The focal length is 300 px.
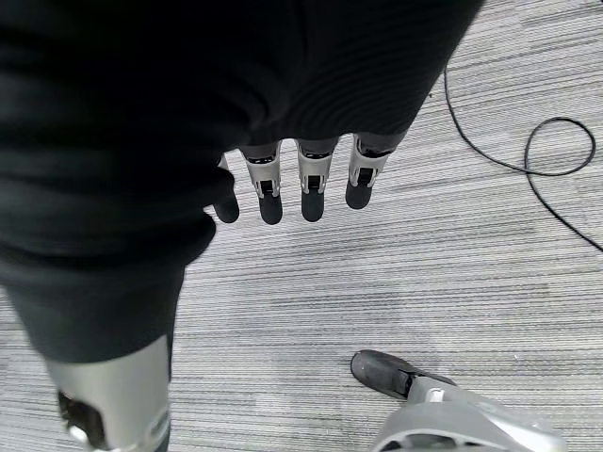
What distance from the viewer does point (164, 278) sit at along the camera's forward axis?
2.46 inches

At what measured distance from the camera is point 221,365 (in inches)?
25.63

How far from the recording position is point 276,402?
60.5 centimetres

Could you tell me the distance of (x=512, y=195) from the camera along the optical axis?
0.58 meters

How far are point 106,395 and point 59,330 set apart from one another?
0.83 inches

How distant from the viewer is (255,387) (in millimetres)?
622

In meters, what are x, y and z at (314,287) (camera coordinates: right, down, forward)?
(0.059, 0.100, 0.634)

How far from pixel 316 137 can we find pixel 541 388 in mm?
651

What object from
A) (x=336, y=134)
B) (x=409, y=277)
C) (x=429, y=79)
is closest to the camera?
(x=429, y=79)

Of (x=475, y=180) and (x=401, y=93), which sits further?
(x=475, y=180)

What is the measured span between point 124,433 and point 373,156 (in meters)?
0.13

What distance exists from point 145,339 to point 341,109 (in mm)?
79

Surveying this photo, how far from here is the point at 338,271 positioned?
62.9 cm

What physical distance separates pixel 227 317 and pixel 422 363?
407mm

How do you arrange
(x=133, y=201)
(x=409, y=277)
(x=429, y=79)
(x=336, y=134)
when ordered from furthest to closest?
(x=409, y=277) → (x=336, y=134) → (x=429, y=79) → (x=133, y=201)

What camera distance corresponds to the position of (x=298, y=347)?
2.025 feet

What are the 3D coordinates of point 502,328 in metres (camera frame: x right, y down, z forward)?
(0.388, 0.157, 0.535)

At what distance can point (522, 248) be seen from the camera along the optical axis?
554 mm

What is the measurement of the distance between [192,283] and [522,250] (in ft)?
2.25

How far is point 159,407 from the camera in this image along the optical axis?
0.284 feet

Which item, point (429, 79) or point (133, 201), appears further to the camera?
point (429, 79)

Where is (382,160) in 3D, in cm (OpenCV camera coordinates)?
(4.5, -3.7, 13.8)

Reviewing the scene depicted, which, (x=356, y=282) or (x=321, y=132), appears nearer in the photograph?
(x=321, y=132)
